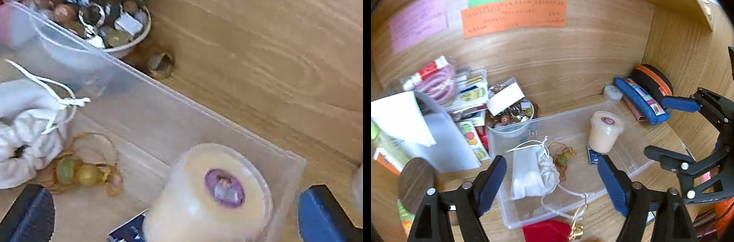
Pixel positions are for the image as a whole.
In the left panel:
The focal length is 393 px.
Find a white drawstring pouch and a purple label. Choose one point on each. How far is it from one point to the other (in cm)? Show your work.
White drawstring pouch: at (8, 140), depth ~ 24.2 cm
Purple label: at (225, 187), depth ~ 22.4 cm
Offset across the image ~ 14.1 cm
Depth offset = 24.2 - 22.4 = 1.8 cm
Straight-line distance = sqrt(offset across the image**2 + depth offset**2) = sqrt(14.1**2 + 1.8**2) = 14.2 cm
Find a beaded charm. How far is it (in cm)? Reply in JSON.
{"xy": [79, 172], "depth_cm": 27.1}
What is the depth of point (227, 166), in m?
0.236
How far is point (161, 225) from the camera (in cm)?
22.8
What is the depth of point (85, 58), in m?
0.285
